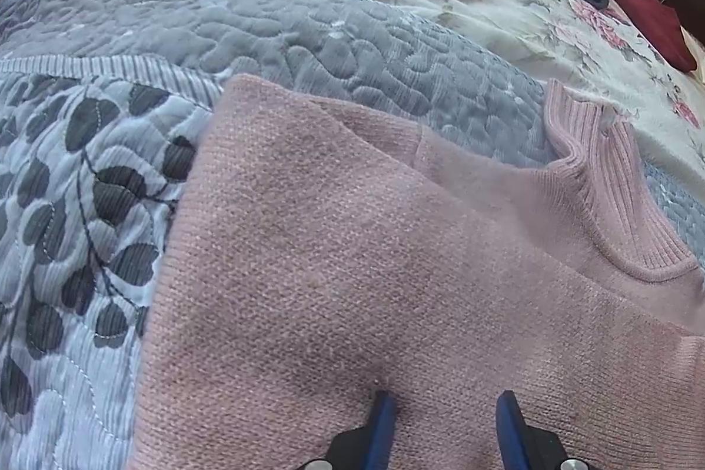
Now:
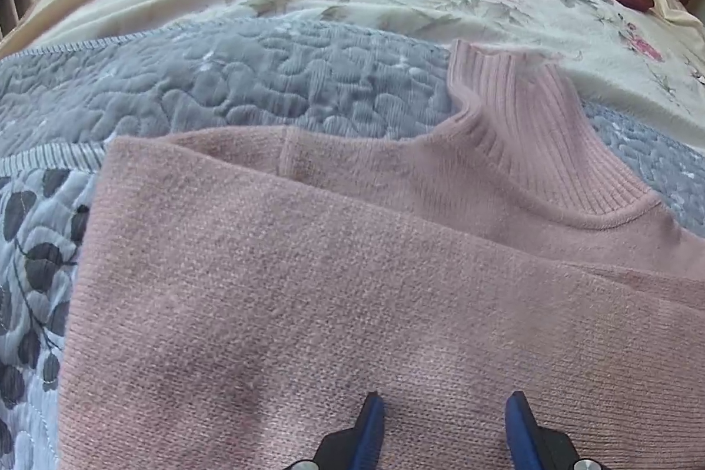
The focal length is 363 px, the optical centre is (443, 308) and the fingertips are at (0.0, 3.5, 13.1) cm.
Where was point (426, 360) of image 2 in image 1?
[535, 369]
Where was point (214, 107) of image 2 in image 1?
[342, 79]
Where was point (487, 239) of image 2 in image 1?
[576, 271]
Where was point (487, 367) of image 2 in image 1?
[574, 381]
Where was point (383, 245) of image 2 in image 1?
[506, 262]
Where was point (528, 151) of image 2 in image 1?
[604, 201]
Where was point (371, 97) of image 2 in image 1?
[484, 117]
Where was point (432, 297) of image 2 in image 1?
[538, 315]
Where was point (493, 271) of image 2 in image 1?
[578, 299]
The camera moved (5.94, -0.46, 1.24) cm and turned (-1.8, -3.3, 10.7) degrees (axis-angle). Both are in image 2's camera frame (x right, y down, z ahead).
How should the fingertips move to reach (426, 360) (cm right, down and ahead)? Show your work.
In image 1: (535, 369)
Lens distortion: small
With the camera's turn undone = (535, 369) rotated by (1.8, 3.3, -10.7) degrees = (566, 338)
Shift in x = 566 - 426 = 140 px
Pixels from centre = 566 - 443 = 123 px
Depth = (focal length · move right - pixels from centre · move ahead) / shift = (363 · 5.94 - 123 · 1.24) / 140 = (2156.22 - 152.52) / 140 = 2003.7 / 140 = 14.3 cm
Right of the camera = (x - centre x) · depth / focal length = (426 - 443) · 14.3 / 363 = -0.7 cm
Down from the camera = (y - centre y) · depth / focal length = (360 - 308) · 14.3 / 363 = 2.0 cm
From the fingertips = (right, down, depth) - fingertips = (-0.7, 2.0, 14.3) - (0.0, 3.5, 13.1) = (-0.7, -1.5, 1.2) cm
Between the fingers? no
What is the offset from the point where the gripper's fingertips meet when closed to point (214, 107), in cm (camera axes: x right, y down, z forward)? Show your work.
In image 1: (342, 79)
Lens distortion: too large to triangulate
Estimated depth ≈ 14.9 cm
Right of the camera ≈ -12.8 cm
Down from the camera ≈ -11.2 cm
From the fingertips = (right, down, depth) - fingertips = (-12.8, -11.2, 14.9) - (0.0, 3.5, 13.1) = (-12.8, -14.7, 1.8) cm
Between the fingers? no
